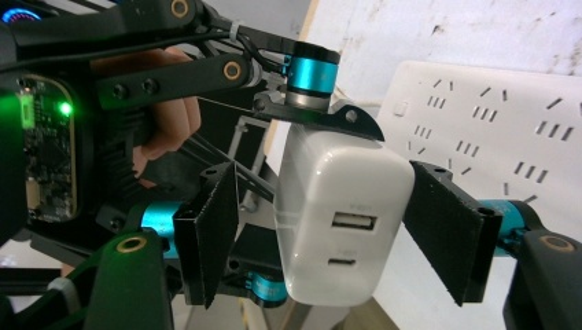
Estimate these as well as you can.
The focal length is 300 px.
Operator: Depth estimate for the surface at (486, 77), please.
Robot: 20.3 cm
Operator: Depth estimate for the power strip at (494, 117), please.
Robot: 19.3 cm
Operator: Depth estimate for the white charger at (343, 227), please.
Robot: 6.5 cm
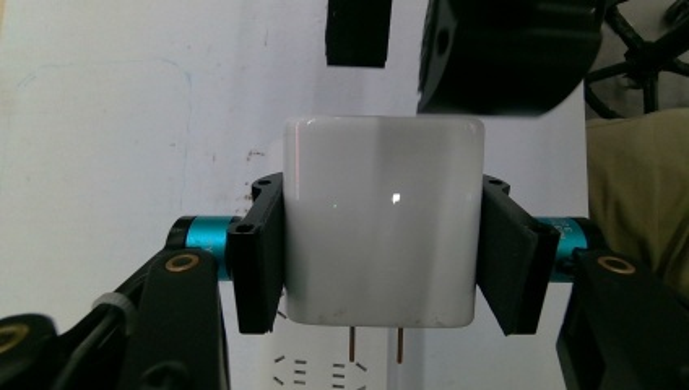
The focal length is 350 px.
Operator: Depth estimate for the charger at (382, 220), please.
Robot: 7.2 cm
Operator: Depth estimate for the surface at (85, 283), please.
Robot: 28.8 cm
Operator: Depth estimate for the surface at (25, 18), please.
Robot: 32.5 cm
